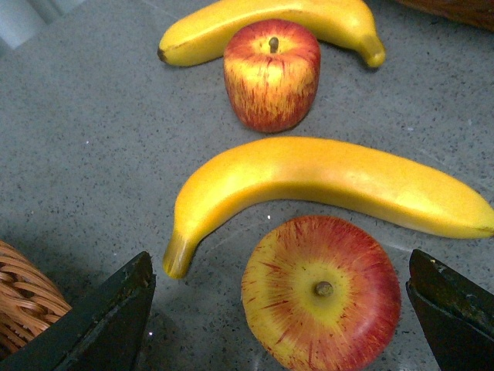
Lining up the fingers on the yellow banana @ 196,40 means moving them 5.2 centimeters to the left and 4.9 centimeters up.
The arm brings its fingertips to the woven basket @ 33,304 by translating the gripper 10.4 centimeters to the left, 4.2 centimeters down and 1.5 centimeters forward.
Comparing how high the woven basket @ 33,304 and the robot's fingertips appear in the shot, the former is lower.
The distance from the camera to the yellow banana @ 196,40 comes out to 26.5 centimeters.
